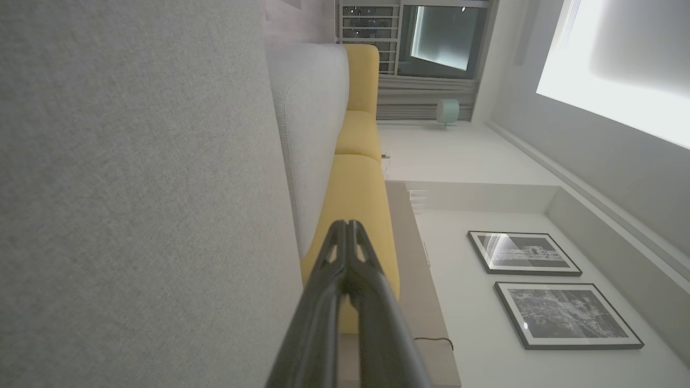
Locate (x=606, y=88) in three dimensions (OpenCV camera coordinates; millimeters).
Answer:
(2045, -908, 1942)

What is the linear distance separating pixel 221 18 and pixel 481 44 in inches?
164.40

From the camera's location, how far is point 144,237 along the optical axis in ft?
0.51

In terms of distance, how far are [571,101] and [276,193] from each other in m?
3.00

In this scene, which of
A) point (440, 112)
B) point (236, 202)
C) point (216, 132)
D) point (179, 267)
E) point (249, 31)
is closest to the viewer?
point (179, 267)

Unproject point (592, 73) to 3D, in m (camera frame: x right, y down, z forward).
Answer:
(2.055, -1.095, 2.070)

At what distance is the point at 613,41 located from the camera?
1.88 m

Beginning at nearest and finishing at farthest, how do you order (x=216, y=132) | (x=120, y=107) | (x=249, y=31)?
(x=120, y=107)
(x=216, y=132)
(x=249, y=31)

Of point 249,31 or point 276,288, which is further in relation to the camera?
point 276,288

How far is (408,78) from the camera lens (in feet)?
11.65

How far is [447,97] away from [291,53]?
3.30 metres

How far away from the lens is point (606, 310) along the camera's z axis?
1.37 m

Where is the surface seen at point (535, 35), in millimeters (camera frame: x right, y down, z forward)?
(2078, -1851, 2765)

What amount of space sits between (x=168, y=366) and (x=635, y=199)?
2609mm

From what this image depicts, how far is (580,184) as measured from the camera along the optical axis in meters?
2.04

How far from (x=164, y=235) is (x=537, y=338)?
1.63m

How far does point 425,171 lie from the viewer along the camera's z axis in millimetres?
2338

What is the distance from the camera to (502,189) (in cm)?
214.5

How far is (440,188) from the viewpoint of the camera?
85.45 inches

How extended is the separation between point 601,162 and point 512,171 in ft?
2.03

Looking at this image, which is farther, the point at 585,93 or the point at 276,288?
the point at 585,93

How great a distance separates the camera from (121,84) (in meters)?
0.14

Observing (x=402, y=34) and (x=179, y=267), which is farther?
(x=402, y=34)
